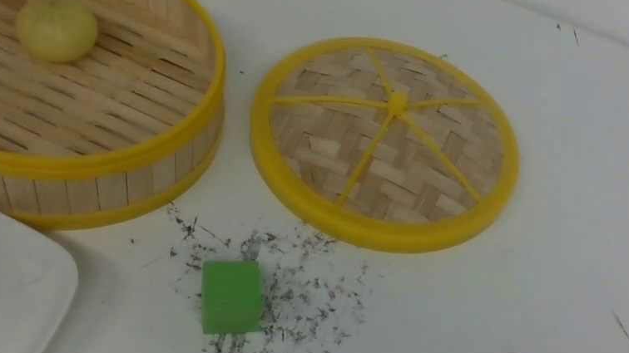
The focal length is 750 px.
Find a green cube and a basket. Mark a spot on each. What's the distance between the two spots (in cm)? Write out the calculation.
Green cube: at (230, 277), depth ≈ 47.3 cm
Basket: at (74, 141), depth ≈ 51.4 cm
Gap across the image ≈ 14.5 cm
Depth gap = 51.4 - 47.3 = 4.1 cm
Total distance = √(gap across the image² + depth gap²) = √(14.5² + 4.1²) = 15.1 cm
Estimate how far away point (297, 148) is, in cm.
56.8
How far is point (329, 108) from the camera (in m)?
0.59
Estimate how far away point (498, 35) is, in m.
0.74
